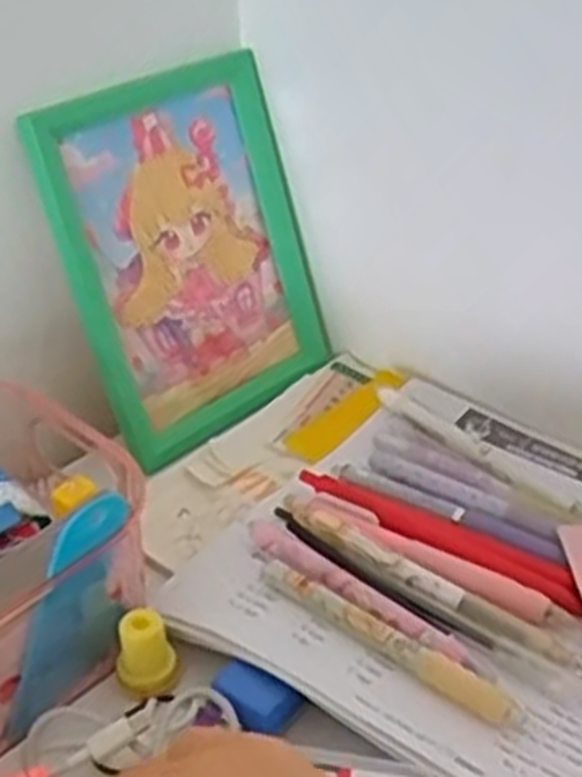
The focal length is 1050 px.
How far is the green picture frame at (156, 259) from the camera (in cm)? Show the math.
Opposite edges: (123, 83), (237, 422)
True size: about 18.6 cm
Size in pixels = sqrt((237 - 123)^2 + (422 - 83)^2) = 358 px
Distance from the camera = focal length * true size / size in pixels = 1050 * 18.6 / 358 = 54.6 cm
